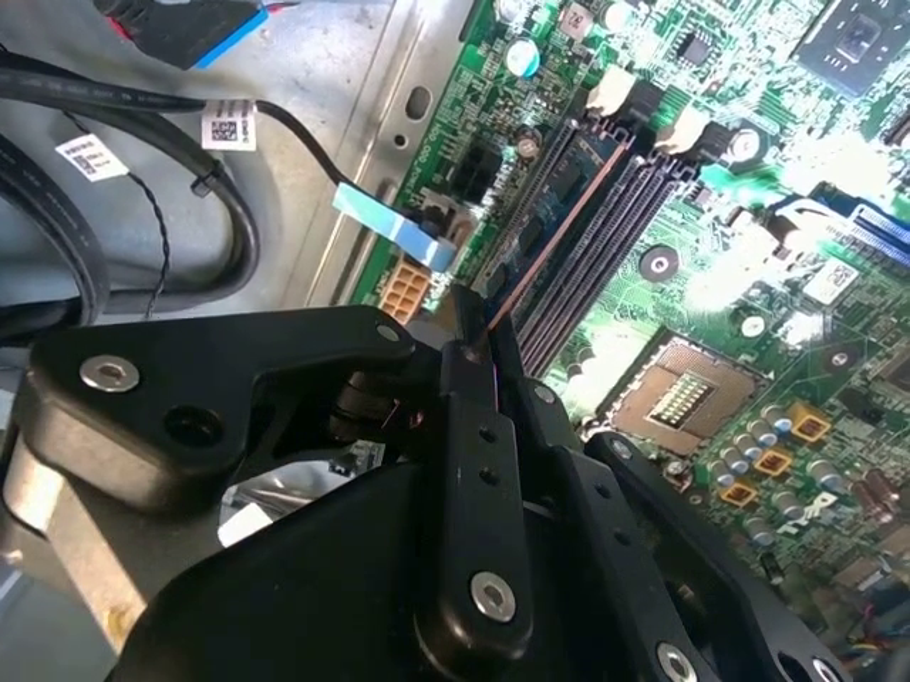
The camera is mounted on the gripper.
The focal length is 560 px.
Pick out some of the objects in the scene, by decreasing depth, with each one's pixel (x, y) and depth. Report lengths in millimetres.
black plastic part: [858, 402], 195 mm
green motherboard: [751, 338], 184 mm
black cable: [243, 260], 182 mm
black plastic part: [498, 279], 154 mm
black RAM slot: [654, 183], 153 mm
black plastic part: [528, 239], 151 mm
blue pull tab: [437, 255], 148 mm
black plastic part: [479, 166], 145 mm
black cable: [23, 183], 142 mm
black plastic part: [696, 50], 141 mm
black plastic part: [714, 141], 134 mm
black cable: [56, 90], 134 mm
black plastic part: [644, 100], 130 mm
black plastic part: [127, 446], 62 mm

